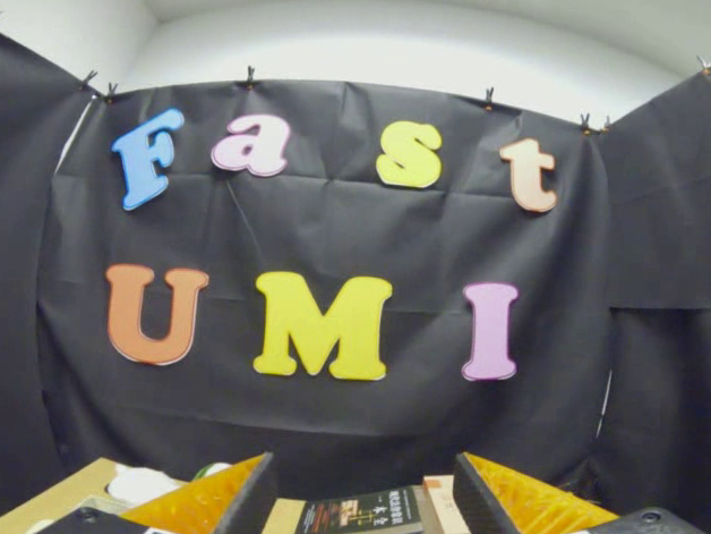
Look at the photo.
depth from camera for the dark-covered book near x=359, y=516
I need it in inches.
22.5 in
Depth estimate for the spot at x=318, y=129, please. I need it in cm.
108.6 cm
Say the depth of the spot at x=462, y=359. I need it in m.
0.920 m
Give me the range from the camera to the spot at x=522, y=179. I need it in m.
1.074 m
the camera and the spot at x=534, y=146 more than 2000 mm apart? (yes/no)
no
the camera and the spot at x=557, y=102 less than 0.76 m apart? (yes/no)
no
